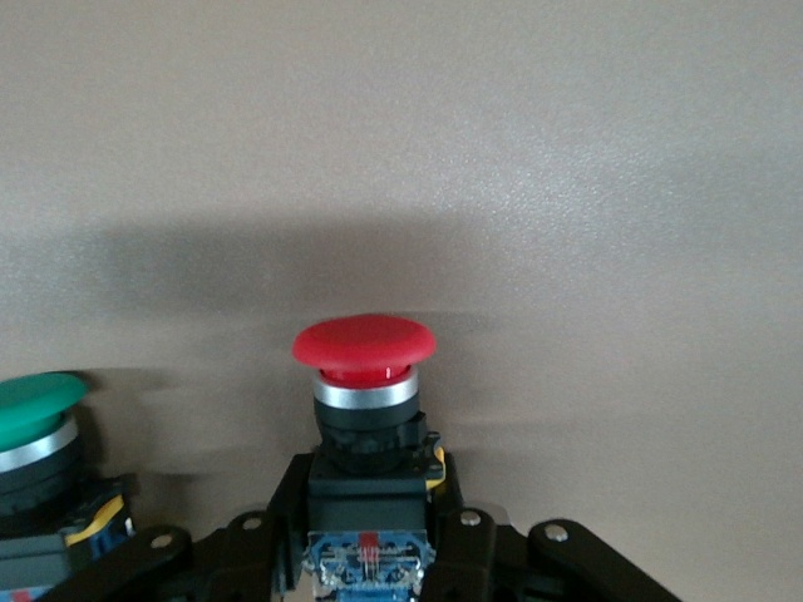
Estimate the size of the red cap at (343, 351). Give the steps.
True size ≈ 3.9 cm
Endpoints: (292, 351), (433, 351)
Size in the image = 433 − 292 = 141 px
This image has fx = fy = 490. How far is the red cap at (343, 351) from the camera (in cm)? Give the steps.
Distance = focal length × true size ÷ size in the image = 490 × 3.9 ÷ 141 = 13.6 cm
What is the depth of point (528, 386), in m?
0.158
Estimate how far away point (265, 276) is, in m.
0.153
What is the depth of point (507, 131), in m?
0.146
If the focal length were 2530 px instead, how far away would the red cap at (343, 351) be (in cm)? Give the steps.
Distance = focal length × true size ÷ size in the image = 2530 × 3.9 ÷ 141 = 70.0 cm
